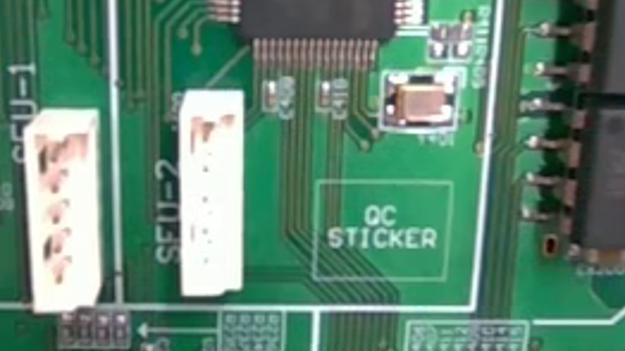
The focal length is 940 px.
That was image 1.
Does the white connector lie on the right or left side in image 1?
left
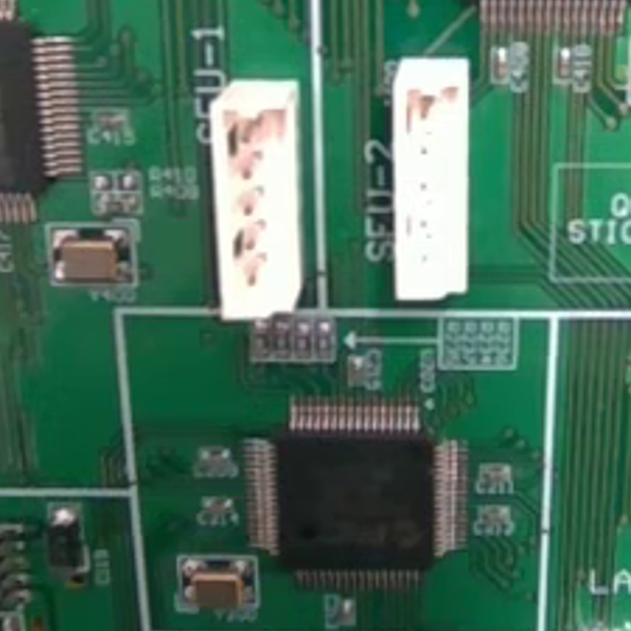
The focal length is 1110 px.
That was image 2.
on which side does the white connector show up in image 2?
right
